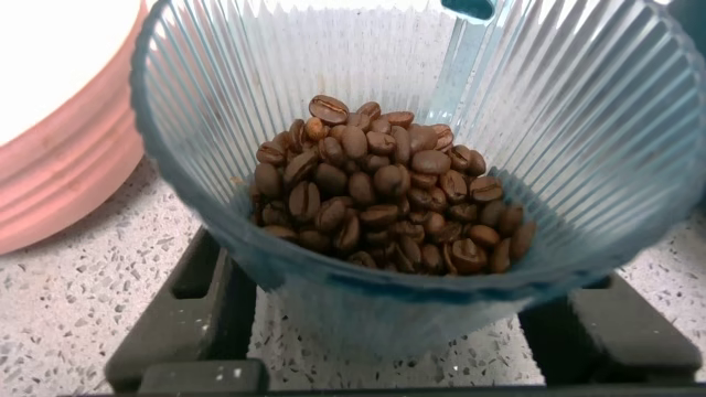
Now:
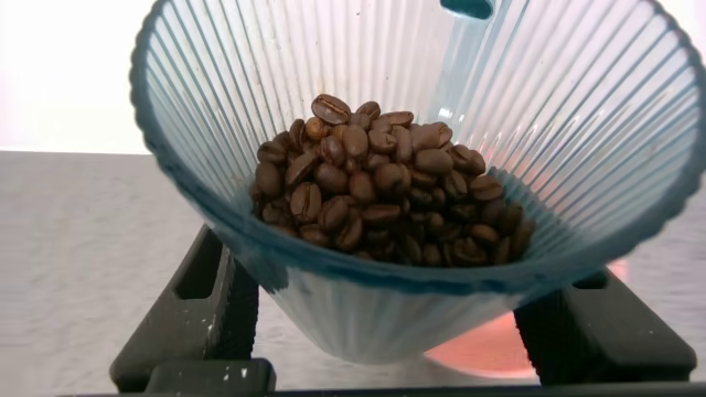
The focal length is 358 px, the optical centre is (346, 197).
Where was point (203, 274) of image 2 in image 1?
on the gripper
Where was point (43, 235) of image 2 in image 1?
out of view
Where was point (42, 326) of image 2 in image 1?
out of view
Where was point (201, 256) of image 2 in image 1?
on the gripper
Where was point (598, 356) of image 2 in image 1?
on the gripper
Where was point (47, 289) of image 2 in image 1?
out of view
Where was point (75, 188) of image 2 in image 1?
out of view
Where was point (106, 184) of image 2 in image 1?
out of view
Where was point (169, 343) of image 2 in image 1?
on the gripper
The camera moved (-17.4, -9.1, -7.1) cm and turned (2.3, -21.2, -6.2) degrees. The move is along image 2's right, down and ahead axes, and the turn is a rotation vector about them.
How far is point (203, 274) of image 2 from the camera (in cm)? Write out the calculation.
Same point in image 1: it moves with the camera, so can't triangulate
Depth by eye ≈ 8.5 cm
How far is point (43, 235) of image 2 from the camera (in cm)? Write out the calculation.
Same point in image 1: out of view, so can't triangulate
Depth by eye ≈ 46.2 cm
